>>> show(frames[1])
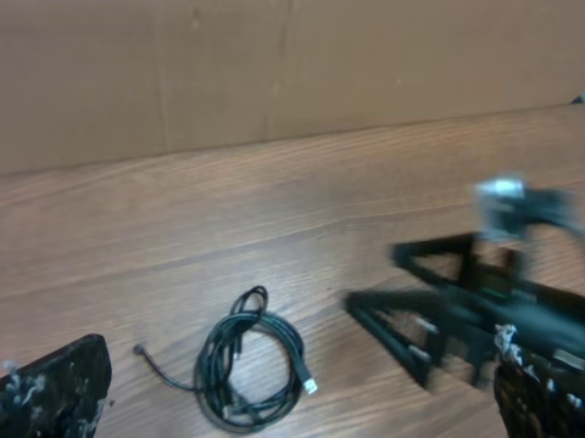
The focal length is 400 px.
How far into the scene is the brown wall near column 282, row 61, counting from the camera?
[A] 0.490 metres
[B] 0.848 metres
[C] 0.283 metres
A
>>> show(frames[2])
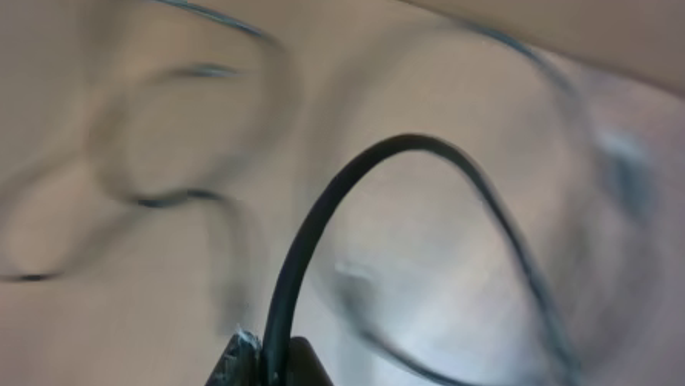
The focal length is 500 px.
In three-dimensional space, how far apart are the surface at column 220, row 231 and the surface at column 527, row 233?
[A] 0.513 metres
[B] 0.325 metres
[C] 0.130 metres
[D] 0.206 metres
D
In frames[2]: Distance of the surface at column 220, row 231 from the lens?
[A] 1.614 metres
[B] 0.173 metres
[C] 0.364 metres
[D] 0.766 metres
C
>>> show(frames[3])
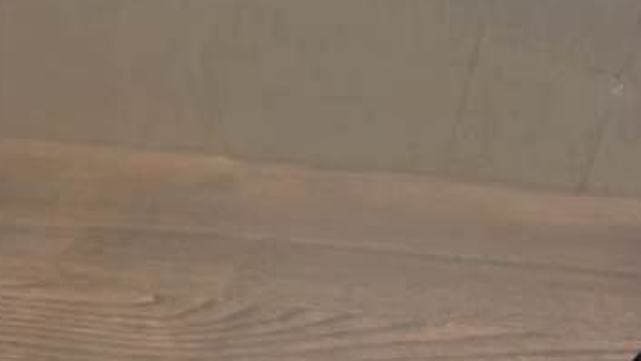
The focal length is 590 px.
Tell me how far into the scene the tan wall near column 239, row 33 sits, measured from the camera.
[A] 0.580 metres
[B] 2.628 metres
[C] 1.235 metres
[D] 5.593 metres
A
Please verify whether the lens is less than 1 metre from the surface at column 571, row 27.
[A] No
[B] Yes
B
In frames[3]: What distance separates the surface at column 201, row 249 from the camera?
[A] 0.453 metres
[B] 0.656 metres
A
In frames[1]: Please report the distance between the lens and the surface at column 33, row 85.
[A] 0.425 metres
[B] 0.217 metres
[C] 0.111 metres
A
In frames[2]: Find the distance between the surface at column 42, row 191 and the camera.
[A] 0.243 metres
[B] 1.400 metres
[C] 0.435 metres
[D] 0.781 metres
C
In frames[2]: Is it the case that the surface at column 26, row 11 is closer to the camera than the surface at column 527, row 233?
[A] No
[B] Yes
A
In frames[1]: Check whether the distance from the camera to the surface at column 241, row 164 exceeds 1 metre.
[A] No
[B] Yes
A
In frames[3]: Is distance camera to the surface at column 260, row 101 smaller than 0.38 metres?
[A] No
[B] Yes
A
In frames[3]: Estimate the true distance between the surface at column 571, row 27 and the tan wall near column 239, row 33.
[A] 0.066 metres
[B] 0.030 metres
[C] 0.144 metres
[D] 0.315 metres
D
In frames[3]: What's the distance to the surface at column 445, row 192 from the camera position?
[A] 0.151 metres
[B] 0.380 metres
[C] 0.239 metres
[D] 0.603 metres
D
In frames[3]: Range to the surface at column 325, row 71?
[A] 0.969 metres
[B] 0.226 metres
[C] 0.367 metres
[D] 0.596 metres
D
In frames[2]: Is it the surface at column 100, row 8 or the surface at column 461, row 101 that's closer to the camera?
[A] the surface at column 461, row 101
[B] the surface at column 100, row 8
A
